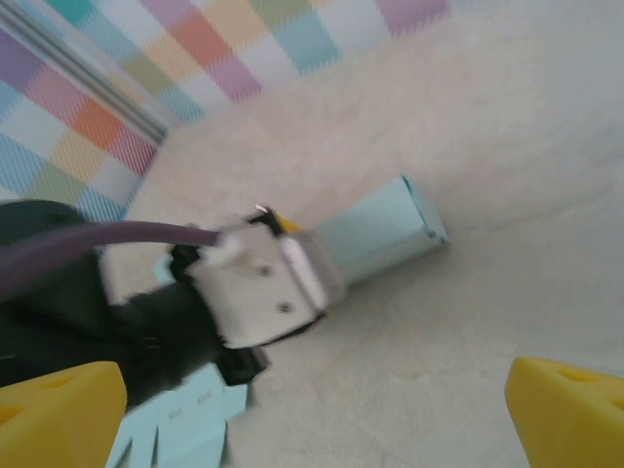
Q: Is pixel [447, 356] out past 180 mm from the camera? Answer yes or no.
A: Yes.
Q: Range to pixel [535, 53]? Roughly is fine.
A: Roughly 390 mm.
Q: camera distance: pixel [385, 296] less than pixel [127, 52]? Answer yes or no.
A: Yes.
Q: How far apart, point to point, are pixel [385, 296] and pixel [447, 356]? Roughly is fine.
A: Roughly 77 mm.
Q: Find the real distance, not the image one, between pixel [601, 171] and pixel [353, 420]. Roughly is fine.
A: Roughly 278 mm.
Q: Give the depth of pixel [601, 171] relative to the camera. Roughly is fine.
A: Roughly 296 mm.
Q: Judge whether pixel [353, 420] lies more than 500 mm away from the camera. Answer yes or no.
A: No.
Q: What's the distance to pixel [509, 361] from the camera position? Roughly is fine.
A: Roughly 268 mm.
